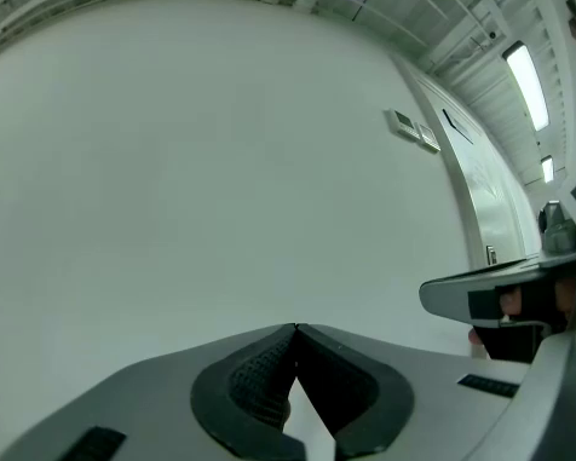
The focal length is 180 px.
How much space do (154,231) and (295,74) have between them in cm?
42.6

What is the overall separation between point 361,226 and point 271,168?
0.162m

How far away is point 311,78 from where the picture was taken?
358mm

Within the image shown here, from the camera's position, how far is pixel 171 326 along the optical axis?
0.167 metres

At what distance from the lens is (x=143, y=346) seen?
5.93 inches

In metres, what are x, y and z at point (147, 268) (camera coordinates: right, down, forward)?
(-0.159, 0.041, 0.176)

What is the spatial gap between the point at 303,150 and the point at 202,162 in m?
0.153

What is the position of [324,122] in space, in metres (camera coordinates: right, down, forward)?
(0.069, -0.207, 0.318)

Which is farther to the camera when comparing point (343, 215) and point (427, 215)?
point (427, 215)

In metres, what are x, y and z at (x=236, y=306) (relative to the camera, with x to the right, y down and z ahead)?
(-0.059, 0.086, 0.193)

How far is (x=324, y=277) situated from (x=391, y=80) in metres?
0.782

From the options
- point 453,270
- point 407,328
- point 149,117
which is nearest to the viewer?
point 149,117

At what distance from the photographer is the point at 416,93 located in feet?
1.909

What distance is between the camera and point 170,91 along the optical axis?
0.802ft

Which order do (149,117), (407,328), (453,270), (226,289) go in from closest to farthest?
(226,289) < (149,117) < (407,328) < (453,270)

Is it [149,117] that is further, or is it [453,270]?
[453,270]

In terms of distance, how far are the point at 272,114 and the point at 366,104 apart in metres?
0.273

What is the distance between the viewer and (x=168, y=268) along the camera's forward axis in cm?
18.3

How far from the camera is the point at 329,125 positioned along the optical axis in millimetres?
320

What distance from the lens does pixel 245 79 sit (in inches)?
11.70

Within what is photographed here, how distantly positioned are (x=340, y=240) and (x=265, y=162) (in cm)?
15.5

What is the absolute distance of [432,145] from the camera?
43.6 cm

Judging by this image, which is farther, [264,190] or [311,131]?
[311,131]
